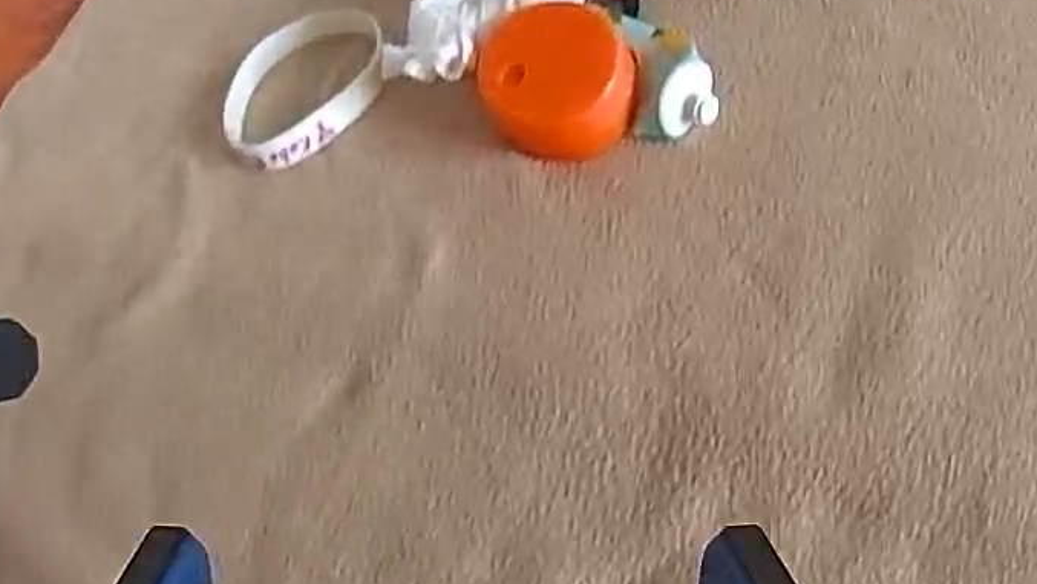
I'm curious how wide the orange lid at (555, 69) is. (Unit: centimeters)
Roughly 4.7 cm.

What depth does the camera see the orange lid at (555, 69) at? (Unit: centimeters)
Roughly 26.2 cm from the viewpoint.

